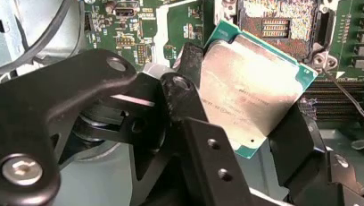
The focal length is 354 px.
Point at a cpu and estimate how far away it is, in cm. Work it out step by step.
Pixel: (247, 88)
Opposite edges: (203, 52), (282, 117)
Size in pixels = sqrt((282 - 203)^2 + (117 - 52)^2) = 102 px
Real size: about 4.3 cm
Depth = focal length * real size / size in pixels = 354 * 4.3 / 102 = 14.9 cm
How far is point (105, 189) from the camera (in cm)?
24.7
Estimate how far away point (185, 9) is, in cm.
25.6
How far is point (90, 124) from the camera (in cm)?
10.9
